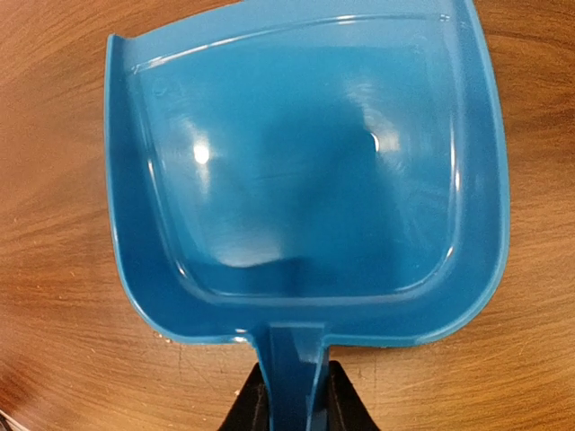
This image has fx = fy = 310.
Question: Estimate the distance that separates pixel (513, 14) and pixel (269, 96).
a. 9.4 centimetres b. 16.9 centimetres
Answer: a

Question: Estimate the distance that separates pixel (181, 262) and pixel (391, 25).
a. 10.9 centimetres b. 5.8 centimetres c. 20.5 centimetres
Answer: a

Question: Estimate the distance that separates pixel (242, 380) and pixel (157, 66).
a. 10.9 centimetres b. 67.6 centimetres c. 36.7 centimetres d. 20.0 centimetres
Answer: a

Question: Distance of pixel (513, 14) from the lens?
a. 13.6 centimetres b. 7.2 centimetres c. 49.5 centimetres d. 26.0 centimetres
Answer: b

